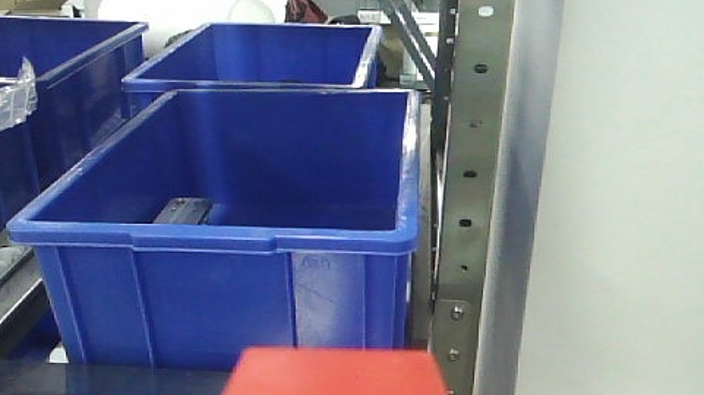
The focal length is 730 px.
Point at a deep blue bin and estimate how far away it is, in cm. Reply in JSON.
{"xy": [226, 54], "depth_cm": 141.3}
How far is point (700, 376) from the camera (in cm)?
82.7
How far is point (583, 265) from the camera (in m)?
0.80
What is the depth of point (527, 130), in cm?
82.7
